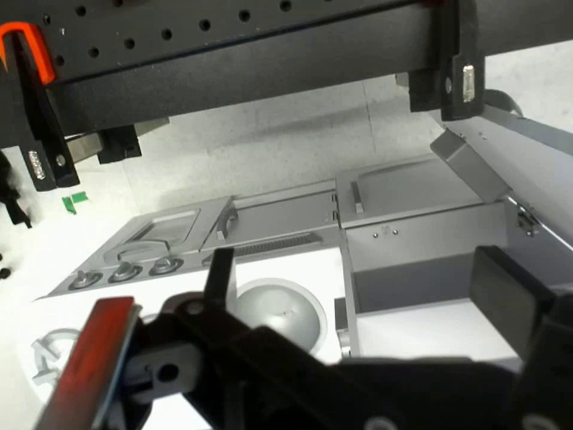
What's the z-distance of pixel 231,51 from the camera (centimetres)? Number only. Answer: 28.4
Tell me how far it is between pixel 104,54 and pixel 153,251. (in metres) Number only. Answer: 0.529
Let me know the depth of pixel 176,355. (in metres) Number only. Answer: 0.110
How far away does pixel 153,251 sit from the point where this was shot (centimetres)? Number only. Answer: 77.0
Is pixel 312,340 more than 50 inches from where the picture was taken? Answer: no
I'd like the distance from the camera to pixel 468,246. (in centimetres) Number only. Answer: 56.3
